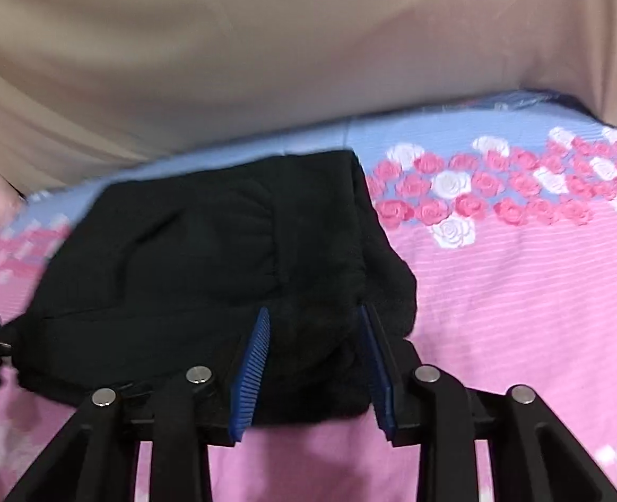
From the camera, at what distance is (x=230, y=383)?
0.08 m

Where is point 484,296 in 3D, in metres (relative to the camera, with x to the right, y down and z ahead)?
(0.119, 0.032, 0.198)

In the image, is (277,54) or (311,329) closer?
(311,329)

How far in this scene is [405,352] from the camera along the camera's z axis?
8.8 cm

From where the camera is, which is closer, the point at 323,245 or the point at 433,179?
the point at 323,245

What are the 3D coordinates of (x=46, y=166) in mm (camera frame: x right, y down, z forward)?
(-461, -140, 422)

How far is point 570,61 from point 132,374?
0.52 metres

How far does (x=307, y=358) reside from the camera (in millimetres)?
150

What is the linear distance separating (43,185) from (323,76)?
0.56 metres

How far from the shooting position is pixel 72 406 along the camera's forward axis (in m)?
0.17

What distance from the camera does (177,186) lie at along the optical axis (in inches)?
10.39

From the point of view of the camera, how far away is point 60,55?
247 mm

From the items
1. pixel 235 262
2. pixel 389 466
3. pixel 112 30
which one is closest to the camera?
pixel 389 466

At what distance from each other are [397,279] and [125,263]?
0.551 ft

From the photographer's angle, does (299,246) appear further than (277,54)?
No

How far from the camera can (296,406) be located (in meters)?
0.16

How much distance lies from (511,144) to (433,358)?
255 millimetres

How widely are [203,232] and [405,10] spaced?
26.9cm

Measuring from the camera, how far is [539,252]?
20.6cm

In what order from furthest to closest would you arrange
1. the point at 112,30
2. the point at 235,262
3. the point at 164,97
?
1. the point at 164,97
2. the point at 112,30
3. the point at 235,262

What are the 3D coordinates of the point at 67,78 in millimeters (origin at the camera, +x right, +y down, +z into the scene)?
(-300, -205, 278)

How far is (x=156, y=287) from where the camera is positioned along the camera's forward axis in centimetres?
18.1

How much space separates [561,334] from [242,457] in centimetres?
21.1
